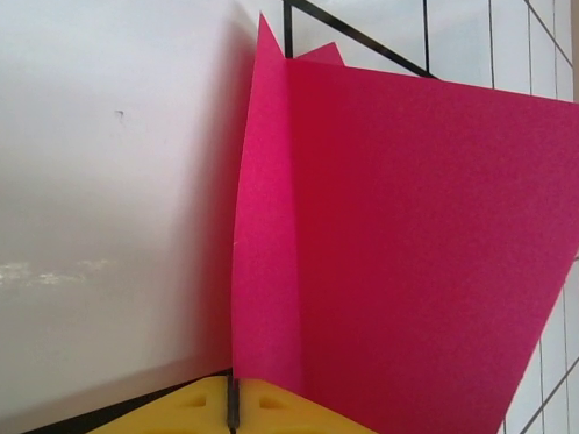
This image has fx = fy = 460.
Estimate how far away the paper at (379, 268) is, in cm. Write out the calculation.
True size ≈ 6.7 cm
Edge pixels: (235, 231), (547, 313)
Size in the image = √((547 − 235)² + (313 − 231)²) = 323 px
Distance from the camera = focal length × true size ÷ size in the image = 460 × 6.7 ÷ 323 = 9.5 cm
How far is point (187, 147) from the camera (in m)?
0.101
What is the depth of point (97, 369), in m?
0.084
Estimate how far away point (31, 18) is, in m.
0.077
